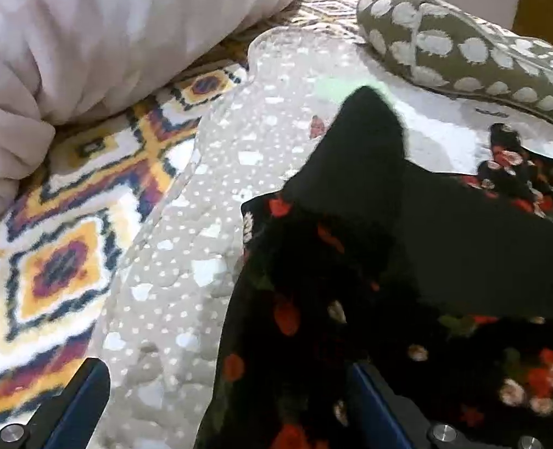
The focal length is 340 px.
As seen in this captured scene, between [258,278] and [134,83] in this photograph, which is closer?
[258,278]

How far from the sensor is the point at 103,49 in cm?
20.9

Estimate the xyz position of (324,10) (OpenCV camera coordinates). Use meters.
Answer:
(0.123, -0.479, 0.643)

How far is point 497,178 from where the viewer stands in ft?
0.736

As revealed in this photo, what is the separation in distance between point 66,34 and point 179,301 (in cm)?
19.6

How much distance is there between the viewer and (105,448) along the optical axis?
0.368ft

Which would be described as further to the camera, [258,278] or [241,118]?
[241,118]

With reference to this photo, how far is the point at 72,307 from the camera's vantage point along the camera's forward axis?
0.163 meters

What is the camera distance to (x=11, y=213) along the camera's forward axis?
0.691 feet

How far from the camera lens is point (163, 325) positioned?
0.156 meters

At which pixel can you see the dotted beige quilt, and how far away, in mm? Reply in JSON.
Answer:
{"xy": [170, 287], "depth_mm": 171}

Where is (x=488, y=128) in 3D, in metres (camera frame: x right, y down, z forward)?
(0.251, -0.119, 0.331)

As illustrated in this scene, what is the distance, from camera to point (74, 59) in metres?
0.190

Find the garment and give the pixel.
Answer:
(340, 386)

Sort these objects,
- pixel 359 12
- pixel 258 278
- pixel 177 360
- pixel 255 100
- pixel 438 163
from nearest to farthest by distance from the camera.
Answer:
pixel 258 278 < pixel 177 360 < pixel 438 163 < pixel 255 100 < pixel 359 12

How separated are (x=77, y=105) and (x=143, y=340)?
0.675 feet

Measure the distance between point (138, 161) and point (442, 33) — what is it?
34.4cm

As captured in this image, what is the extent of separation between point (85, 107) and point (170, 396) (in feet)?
0.810

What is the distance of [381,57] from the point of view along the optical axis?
393 mm
